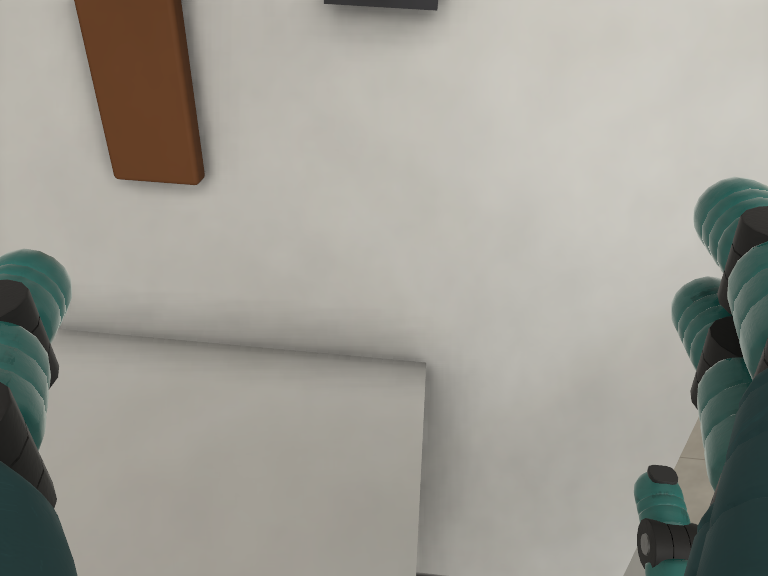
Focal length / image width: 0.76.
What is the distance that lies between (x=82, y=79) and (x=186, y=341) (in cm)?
18.7

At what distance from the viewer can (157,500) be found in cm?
31.7

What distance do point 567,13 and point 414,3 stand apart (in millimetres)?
78

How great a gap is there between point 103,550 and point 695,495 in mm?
1945

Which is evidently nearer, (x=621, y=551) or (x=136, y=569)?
(x=136, y=569)

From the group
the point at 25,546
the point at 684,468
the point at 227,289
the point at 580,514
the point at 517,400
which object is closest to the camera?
the point at 25,546

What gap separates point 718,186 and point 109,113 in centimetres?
31.2

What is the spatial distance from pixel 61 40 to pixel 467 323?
29.2 centimetres

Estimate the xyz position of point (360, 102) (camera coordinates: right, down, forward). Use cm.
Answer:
(-1.3, -10.2, 32.3)

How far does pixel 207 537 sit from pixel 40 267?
0.224 meters

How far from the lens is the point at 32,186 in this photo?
1.219 ft

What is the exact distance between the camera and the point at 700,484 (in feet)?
5.851

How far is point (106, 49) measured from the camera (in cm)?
30.6

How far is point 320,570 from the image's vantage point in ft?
0.946

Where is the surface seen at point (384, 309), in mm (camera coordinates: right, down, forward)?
(0, 15, 399)

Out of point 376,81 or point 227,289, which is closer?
point 376,81

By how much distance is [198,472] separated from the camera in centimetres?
33.4

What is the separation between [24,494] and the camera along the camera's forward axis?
0.069 meters

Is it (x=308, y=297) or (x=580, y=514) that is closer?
(x=308, y=297)

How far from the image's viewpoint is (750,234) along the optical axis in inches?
3.79

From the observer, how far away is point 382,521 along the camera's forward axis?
1.025 feet

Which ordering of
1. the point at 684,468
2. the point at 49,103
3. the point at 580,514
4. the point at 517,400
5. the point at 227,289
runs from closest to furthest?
the point at 49,103 → the point at 227,289 → the point at 517,400 → the point at 580,514 → the point at 684,468

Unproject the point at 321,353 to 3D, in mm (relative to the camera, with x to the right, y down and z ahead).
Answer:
(-45, 47, 425)
